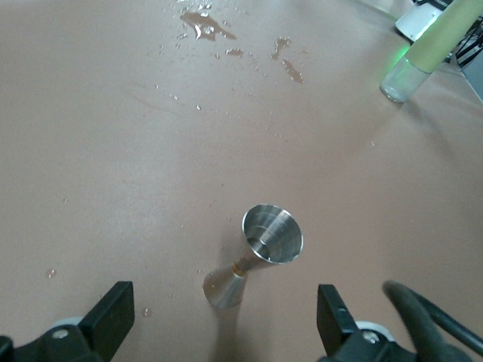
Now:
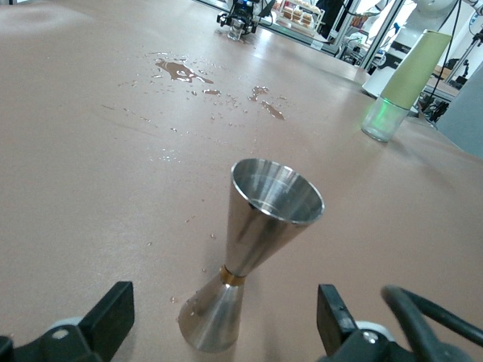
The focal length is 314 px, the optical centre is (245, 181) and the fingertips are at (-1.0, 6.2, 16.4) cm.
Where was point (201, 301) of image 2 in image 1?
[218, 280]
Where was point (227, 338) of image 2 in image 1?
[236, 300]
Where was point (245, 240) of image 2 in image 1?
[247, 258]
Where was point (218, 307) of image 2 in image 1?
[228, 286]
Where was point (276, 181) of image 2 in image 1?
[277, 217]
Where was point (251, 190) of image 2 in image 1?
[255, 226]
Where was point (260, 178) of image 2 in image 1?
[263, 214]
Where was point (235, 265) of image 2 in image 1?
[242, 266]
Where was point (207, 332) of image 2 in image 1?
[221, 299]
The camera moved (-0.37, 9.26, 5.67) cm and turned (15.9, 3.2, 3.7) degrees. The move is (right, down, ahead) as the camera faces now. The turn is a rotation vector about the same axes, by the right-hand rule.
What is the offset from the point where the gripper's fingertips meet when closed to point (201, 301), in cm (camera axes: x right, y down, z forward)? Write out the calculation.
In image 1: (218, 280)
Lens distortion: small
Without the rotation = (218, 280) rotated by (-15.9, -3.2, -3.7) degrees = (205, 392)
Shift in y = 392 - 301 = 91 px
Pixels from centre = 392 - 181 = 211 px
Depth = (focal length * move down - pixels from centre * move ahead) / shift = (314 * 9.26 - 211 * 5.67) / 91 = (2907.64 - 1196.37) / 91 = 1711.27 / 91 = 18.8 cm
Right of the camera = (x - centre x) * depth / focal length = (201 - 245) * 18.8 / 314 = -2.6 cm
Down from the camera = (y - centre y) * depth / focal length = (301 - 181) * 18.8 / 314 = 7.2 cm
Offset = (right, down, depth) - fingertips = (-2.6, 7.2, 18.8) - (-1.0, 6.2, 16.4) = (-1.6, 1.0, 2.4) cm
Between the fingers? no
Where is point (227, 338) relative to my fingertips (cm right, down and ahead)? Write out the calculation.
In image 1: (236, 300)
Lens distortion: small
Without the rotation = (236, 300) rotated by (-15.9, -3.2, -3.7) degrees = (227, 416)
Shift in y = 416 - 338 = 78 px
Pixels from centre = 416 - 181 = 235 px
Depth = (focal length * move down - pixels from centre * move ahead) / shift = (314 * 9.26 - 235 * 5.67) / 78 = (2907.64 - 1332.45) / 78 = 1575.19 / 78 = 20.2 cm
Right of the camera = (x - centre x) * depth / focal length = (227 - 245) * 20.2 / 314 = -1.2 cm
Down from the camera = (y - centre y) * depth / focal length = (338 - 181) * 20.2 / 314 = 10.1 cm
Offset = (right, down, depth) - fingertips = (-1.2, 10.1, 20.2) - (-1.0, 6.2, 16.4) = (-0.2, 3.9, 3.8) cm
Between the fingers? no
